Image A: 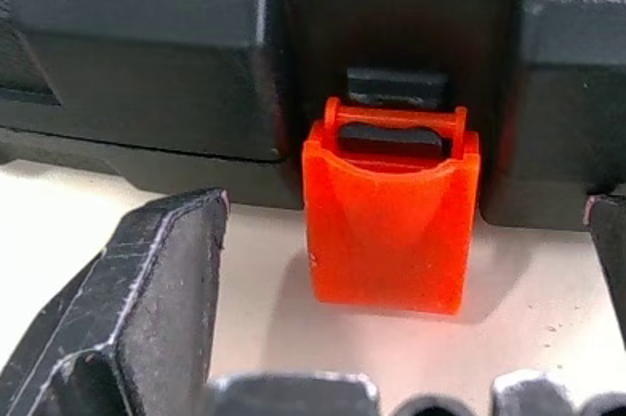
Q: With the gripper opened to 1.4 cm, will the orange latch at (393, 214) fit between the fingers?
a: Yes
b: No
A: b
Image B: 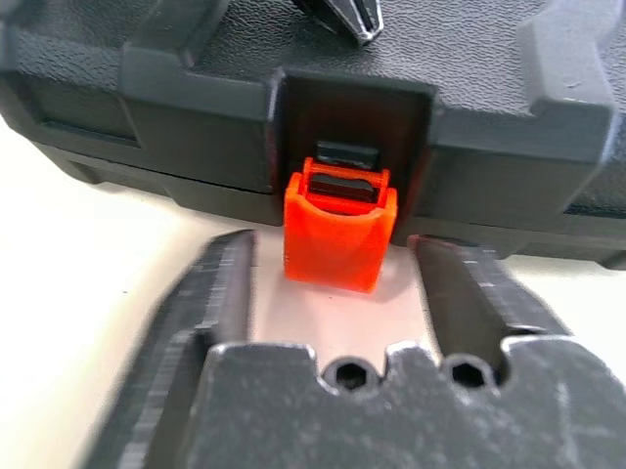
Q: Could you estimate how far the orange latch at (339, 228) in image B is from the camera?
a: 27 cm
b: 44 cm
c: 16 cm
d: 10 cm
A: d
